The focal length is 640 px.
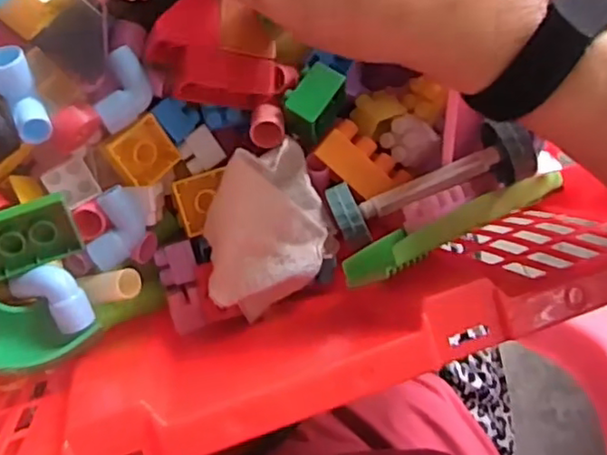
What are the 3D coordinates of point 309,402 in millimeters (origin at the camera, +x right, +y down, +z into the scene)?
(2, 72, 263)

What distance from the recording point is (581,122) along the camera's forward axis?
255mm

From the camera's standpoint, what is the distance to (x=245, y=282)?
1.054 ft

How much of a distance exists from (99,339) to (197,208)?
0.297ft

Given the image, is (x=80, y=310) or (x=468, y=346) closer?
(x=468, y=346)

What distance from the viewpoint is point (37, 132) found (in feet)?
0.98

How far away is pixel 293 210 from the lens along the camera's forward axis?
33.2cm

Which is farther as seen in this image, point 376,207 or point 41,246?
point 376,207

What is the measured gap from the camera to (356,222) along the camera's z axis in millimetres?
342

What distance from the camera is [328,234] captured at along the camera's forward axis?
34.8cm

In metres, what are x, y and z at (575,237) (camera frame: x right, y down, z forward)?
(0.135, 0.005, 0.325)

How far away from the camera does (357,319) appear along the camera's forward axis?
0.32 meters

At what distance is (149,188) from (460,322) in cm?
17.7

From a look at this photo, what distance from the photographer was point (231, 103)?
345 millimetres

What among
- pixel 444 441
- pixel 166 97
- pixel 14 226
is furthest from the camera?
pixel 444 441

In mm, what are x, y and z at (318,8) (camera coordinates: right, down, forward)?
(6, -91, 266)

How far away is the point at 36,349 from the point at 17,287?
0.03 m

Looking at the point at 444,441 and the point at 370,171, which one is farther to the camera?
the point at 444,441

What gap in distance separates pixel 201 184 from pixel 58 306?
10.0 centimetres

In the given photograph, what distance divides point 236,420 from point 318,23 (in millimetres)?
168

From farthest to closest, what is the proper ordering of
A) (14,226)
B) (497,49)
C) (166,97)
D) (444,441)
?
1. (444,441)
2. (166,97)
3. (14,226)
4. (497,49)

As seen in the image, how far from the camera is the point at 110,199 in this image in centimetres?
33.2

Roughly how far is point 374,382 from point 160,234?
0.557 ft
